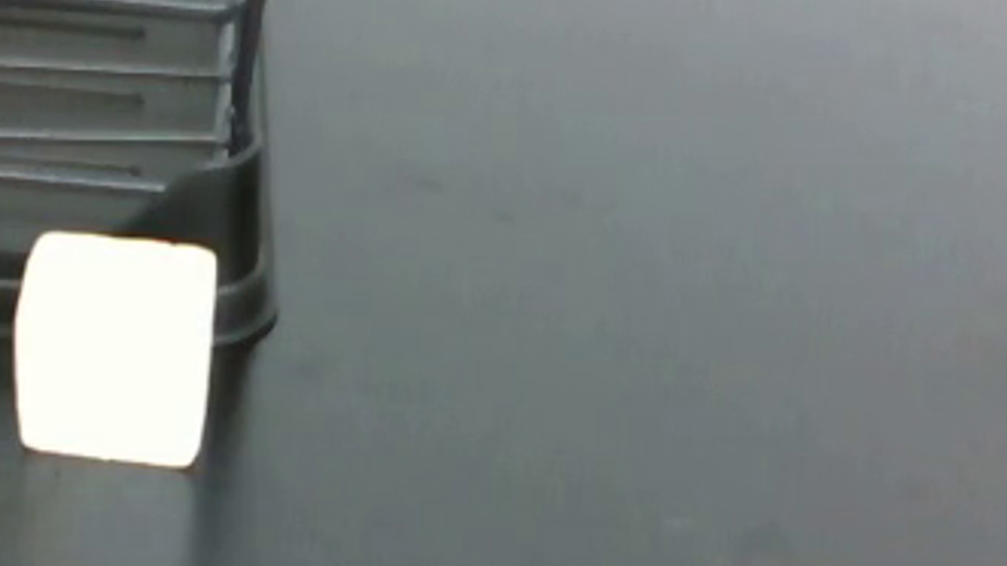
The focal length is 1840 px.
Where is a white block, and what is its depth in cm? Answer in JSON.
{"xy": [117, 314], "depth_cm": 33.8}
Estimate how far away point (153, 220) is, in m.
0.39
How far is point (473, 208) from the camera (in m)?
0.43
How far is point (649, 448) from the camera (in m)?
0.38
